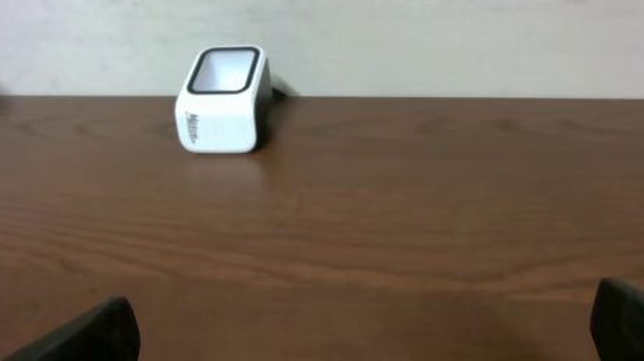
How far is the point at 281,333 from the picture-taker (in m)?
0.299

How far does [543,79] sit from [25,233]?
23.28 inches

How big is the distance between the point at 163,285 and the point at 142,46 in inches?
16.23

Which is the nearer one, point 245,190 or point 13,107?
point 245,190

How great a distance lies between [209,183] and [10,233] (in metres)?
0.174

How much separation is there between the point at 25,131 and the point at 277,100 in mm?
325

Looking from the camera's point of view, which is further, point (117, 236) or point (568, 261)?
point (117, 236)

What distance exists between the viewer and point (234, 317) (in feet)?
1.034

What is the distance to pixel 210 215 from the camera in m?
0.416

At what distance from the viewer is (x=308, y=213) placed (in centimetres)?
40.7

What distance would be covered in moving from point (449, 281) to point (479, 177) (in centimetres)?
14.5

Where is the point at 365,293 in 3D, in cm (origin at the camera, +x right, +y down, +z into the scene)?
(3.1, 8.0, 32.1)

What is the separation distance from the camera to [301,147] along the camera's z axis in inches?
20.00

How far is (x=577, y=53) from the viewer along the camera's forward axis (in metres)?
0.532

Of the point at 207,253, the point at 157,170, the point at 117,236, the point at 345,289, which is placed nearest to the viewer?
the point at 345,289

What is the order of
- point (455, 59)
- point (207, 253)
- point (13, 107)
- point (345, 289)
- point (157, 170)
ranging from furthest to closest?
1. point (13, 107)
2. point (455, 59)
3. point (157, 170)
4. point (207, 253)
5. point (345, 289)

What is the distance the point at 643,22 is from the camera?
50.0cm

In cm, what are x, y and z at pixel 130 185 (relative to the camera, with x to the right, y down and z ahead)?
(-19.4, 0.5, 47.2)

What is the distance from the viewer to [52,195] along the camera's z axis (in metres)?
0.468

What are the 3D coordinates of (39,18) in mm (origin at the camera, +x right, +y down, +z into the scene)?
(-390, -225, 641)

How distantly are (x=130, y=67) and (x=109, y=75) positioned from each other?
3.9cm

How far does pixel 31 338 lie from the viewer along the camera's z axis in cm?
31.7
